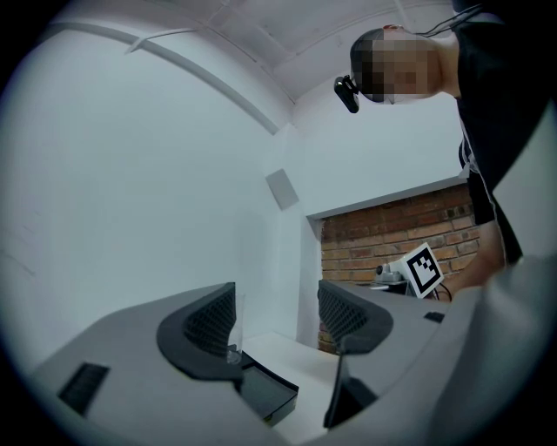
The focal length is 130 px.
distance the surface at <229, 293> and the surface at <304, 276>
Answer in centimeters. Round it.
62 cm.
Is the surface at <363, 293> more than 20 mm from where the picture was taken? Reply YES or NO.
YES.
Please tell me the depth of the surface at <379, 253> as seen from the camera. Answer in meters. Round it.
0.55 m.
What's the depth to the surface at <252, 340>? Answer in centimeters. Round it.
48 cm.
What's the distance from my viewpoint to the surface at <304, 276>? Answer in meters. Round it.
0.63 m.
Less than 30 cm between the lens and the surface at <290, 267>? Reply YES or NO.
NO.
